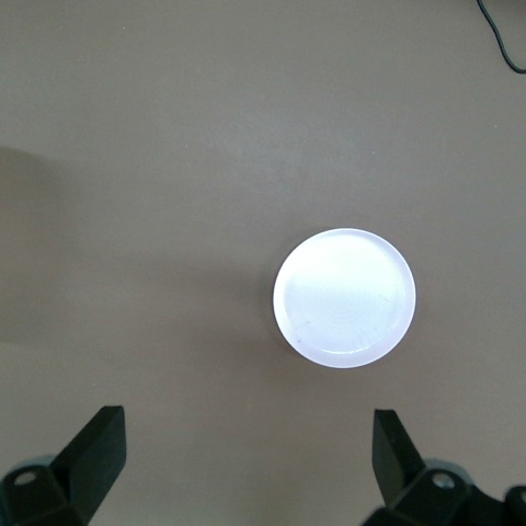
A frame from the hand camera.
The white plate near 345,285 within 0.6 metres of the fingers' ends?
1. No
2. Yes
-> 2. Yes
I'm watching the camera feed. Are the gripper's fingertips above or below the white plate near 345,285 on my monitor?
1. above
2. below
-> 2. below
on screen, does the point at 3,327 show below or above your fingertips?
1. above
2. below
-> 1. above
